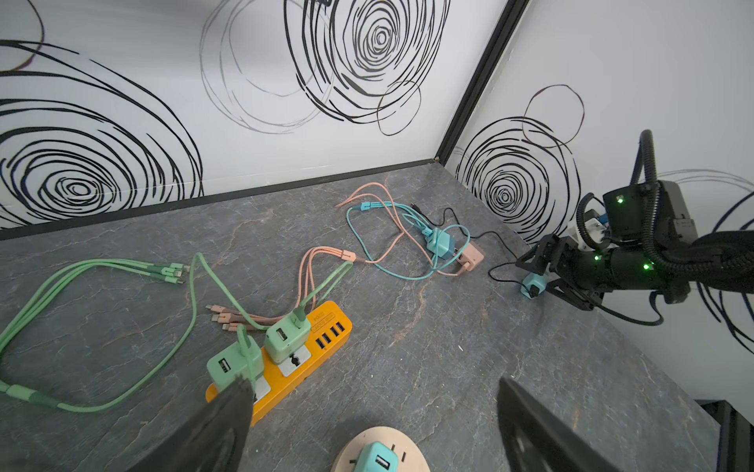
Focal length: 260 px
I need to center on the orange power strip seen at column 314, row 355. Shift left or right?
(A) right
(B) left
B
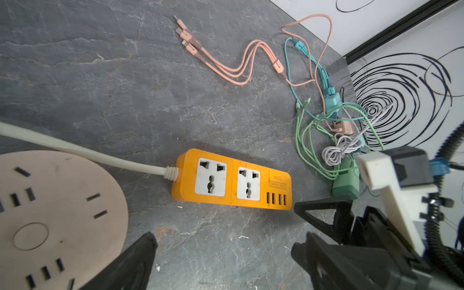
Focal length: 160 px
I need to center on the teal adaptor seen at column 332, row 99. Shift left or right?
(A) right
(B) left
A
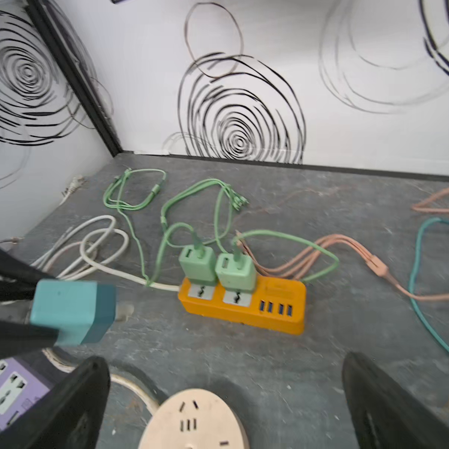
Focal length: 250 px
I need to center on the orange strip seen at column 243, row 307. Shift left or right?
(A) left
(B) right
B
